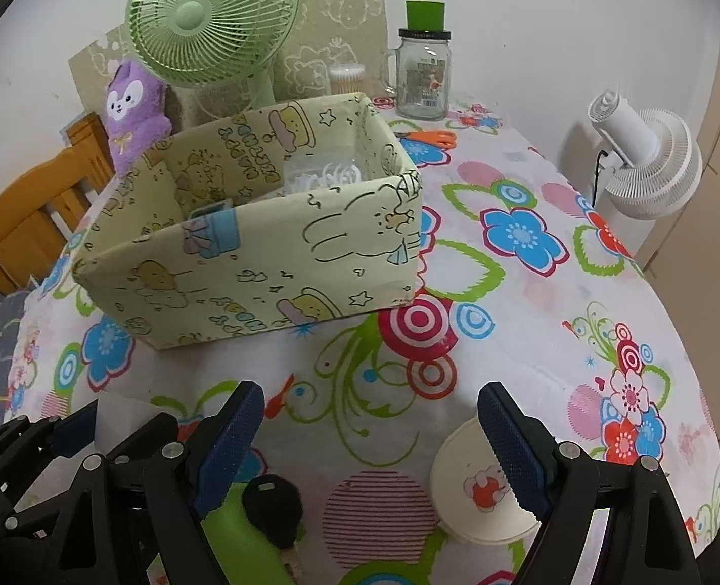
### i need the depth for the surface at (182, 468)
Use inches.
That's 2.5 in.

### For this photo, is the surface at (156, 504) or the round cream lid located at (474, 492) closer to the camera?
The surface at (156, 504).

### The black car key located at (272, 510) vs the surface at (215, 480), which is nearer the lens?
Going with the surface at (215, 480).

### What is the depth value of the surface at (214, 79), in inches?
It's about 10.8 in away.

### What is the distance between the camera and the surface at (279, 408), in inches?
Estimated at 6.7 in.

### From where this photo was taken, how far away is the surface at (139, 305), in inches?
It's roughly 5.9 in from the lens.

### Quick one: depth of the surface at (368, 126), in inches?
Maybe 7.5 in.

